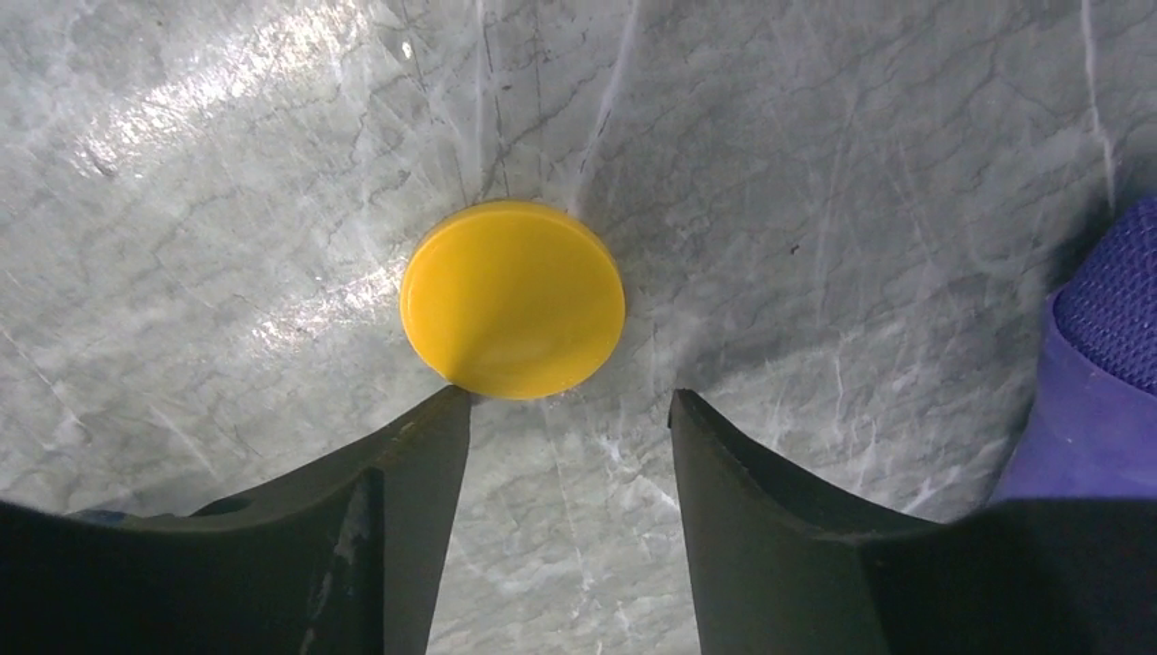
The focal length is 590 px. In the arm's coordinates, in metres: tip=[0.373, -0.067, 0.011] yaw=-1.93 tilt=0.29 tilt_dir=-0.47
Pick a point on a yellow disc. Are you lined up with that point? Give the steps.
Yellow disc: pixel (512, 285)
Where the gripper would land: (566, 388)
Offset right in the picture ≈ -0.010 m
Offset up in the picture ≈ 0.035 m
Picture right, in the arm's axes = (cos(yaw), sin(yaw)) = (cos(-1.93), sin(-1.93)) = (-0.352, -0.936)
Picture up, in the arm's axes = (-sin(yaw), cos(yaw)) = (0.936, -0.352)
Move = offset right * picture right + offset up * picture up = -0.010 * (-0.352, -0.936) + 0.035 * (0.936, -0.352) = (0.036, -0.003) m
Target = tip + move = (0.373, -0.067) + (0.036, -0.003) = (0.409, -0.070) m
Distance to move = sqrt(0.036^2 + (-0.003)^2) = 0.036 m
Lined up (within 0.02 m)? 0.036 >= 0.02, so no
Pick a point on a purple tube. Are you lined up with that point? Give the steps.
Purple tube: pixel (1086, 449)
Where the gripper would land: (566, 388)
Offset right in the picture ≈ 0.114 m
Offset up in the picture ≈ 0.004 m
Picture right, in the arm's axes = (cos(yaw), sin(yaw)) = (cos(-1.93), sin(-1.93)) = (-0.352, -0.936)
Picture up, in the arm's axes = (-sin(yaw), cos(yaw)) = (0.936, -0.352)
Move = offset right * picture right + offset up * picture up = 0.114 * (-0.352, -0.936) + 0.004 * (0.936, -0.352) = (-0.036, -0.108) m
Target = tip + move = (0.373, -0.067) + (-0.036, -0.108) = (0.337, -0.175) m
Distance to move = sqrt((-0.036)^2 + (-0.108)^2) = 0.114 m
Lined up (within 0.02 m)? 0.114 >= 0.02, so no
